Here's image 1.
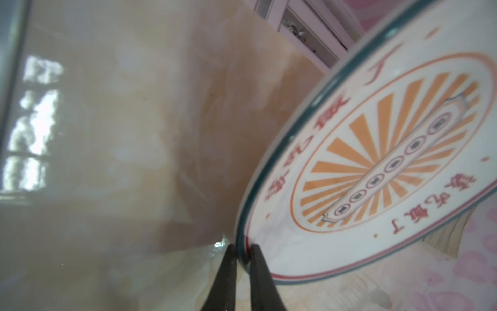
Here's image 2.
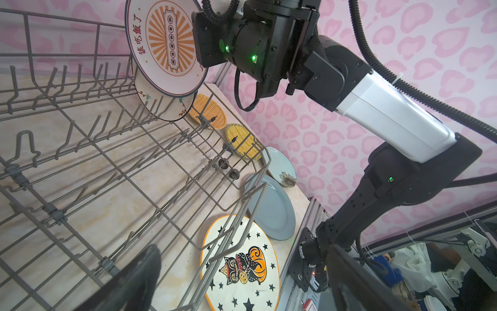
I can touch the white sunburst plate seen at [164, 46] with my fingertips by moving 16 cm left, 12 cm up and 36 cm forward.
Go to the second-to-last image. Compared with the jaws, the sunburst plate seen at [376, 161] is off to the right.
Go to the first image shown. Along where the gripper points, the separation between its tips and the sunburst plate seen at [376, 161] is 3 cm.
